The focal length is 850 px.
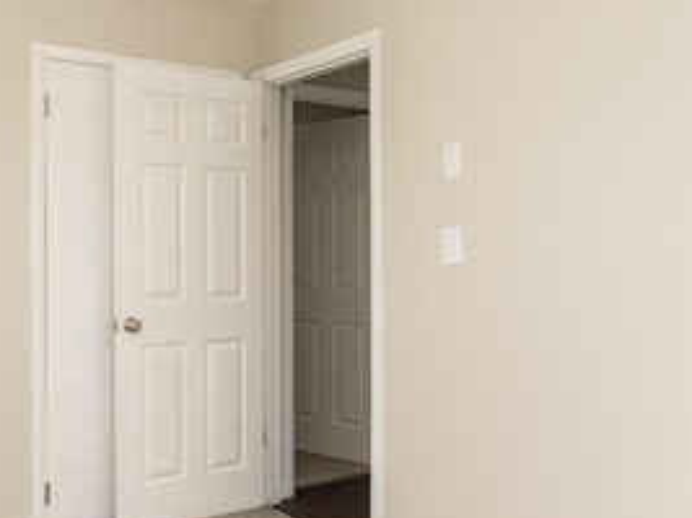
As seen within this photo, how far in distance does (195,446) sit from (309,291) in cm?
187

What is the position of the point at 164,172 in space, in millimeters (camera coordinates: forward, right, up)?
(3724, -819, 387)

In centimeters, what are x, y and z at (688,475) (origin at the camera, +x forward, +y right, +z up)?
(243, 92, -59)

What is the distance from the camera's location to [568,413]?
2728 mm

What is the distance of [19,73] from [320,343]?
2.67 meters

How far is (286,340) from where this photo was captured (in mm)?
4214

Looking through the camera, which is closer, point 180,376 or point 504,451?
point 504,451

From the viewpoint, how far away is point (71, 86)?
3.57 metres

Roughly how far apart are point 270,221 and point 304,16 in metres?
0.97

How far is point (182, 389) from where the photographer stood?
12.4ft

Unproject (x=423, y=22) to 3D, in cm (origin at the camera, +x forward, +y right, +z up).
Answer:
(326, 28, 89)

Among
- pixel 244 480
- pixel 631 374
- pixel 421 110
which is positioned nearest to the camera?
pixel 631 374

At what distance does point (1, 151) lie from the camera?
3.34m

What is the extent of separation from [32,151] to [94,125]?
1.06 ft

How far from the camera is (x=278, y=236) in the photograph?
164 inches

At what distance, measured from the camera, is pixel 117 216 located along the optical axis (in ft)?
11.7

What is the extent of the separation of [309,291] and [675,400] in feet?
10.7

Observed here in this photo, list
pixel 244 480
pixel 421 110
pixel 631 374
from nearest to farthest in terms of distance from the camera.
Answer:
pixel 631 374, pixel 421 110, pixel 244 480

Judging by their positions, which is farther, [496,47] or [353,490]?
[353,490]

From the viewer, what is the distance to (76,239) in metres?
3.59

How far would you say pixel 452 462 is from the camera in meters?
3.12

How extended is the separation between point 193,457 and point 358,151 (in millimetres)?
2255

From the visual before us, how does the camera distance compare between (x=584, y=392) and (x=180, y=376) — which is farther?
(x=180, y=376)
